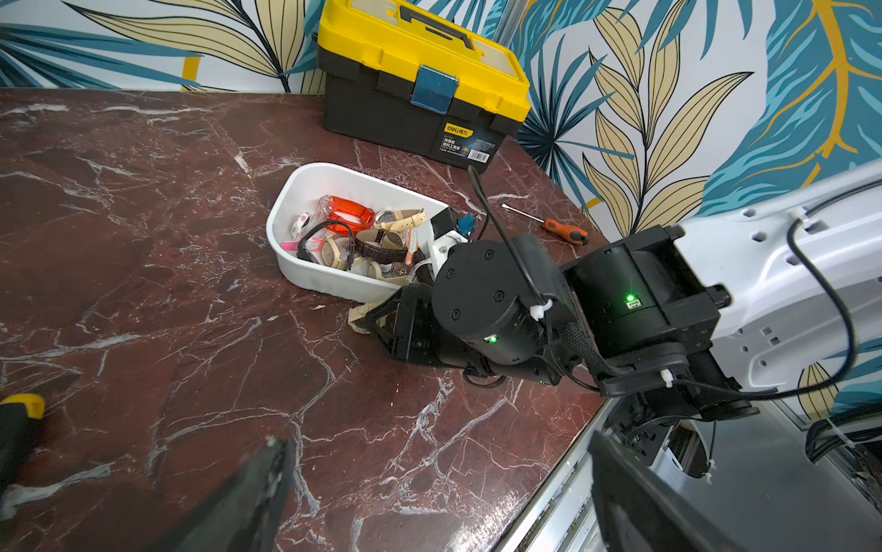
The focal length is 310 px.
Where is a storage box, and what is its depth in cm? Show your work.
Location: (427, 89)
Endpoints: (318, 51), (528, 111)
Apparent size = sqrt((528 - 318)^2 + (111 - 51)^2) = 218 px
Actual size: about 34.9 cm
Distance from the camera = focal length * actual size / apparent size = 310 * 34.9 / 218 = 49.6 cm
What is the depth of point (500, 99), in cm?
52.9
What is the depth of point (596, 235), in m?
0.71
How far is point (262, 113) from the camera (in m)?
0.52
